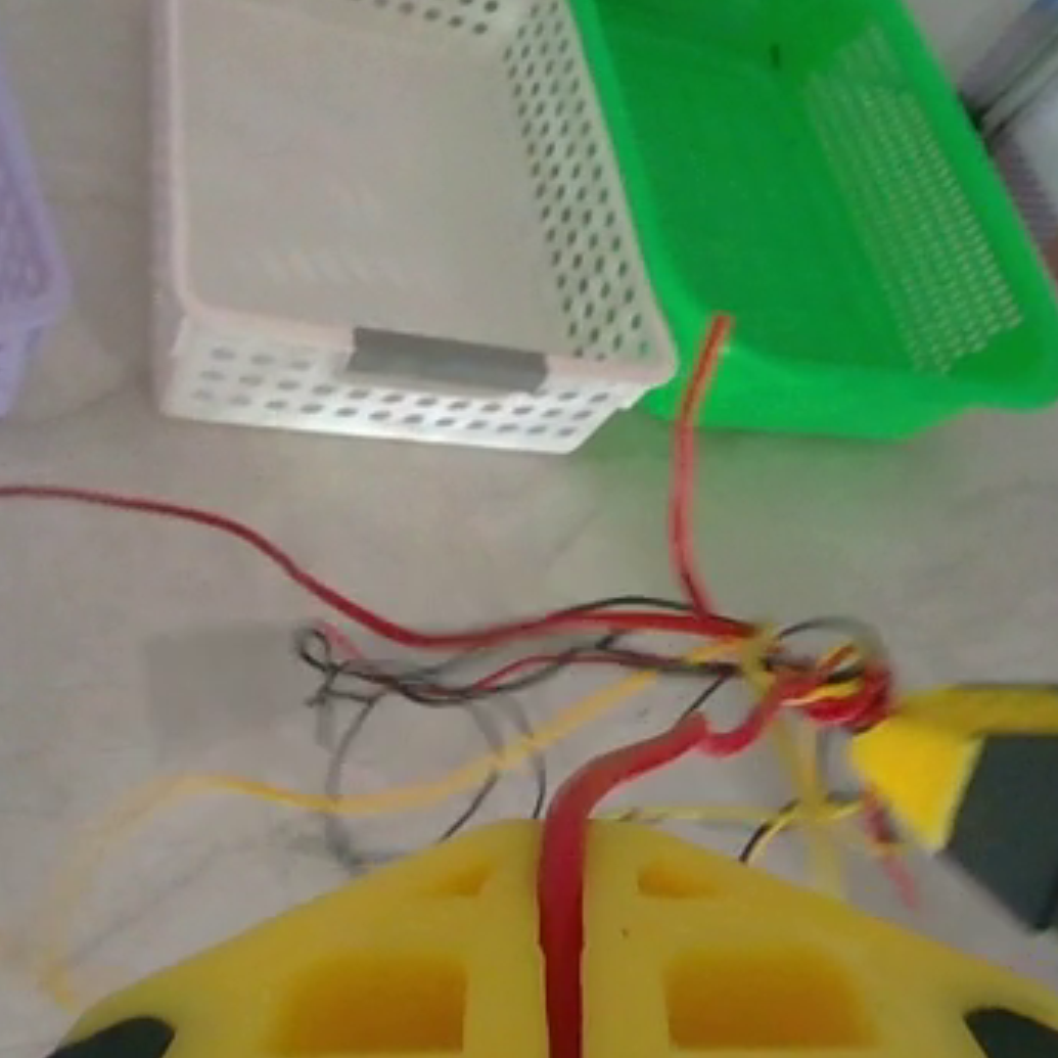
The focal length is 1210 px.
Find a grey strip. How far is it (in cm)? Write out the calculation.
Pixel: (397, 357)
Edge pixels: (353, 351), (545, 377)
Size in pixels = √((545 - 353)² + (377 - 351)²) = 194 px
Physical size ≈ 7.6 cm
Depth = focal length · physical size / size in pixels = 1210 · 7.6 / 194 = 47.4 cm
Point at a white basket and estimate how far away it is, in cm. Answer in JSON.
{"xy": [397, 249], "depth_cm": 58.3}
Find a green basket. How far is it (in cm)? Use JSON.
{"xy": [811, 182], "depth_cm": 77.4}
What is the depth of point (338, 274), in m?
0.559
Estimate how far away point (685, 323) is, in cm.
51.7
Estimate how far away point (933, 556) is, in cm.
64.5
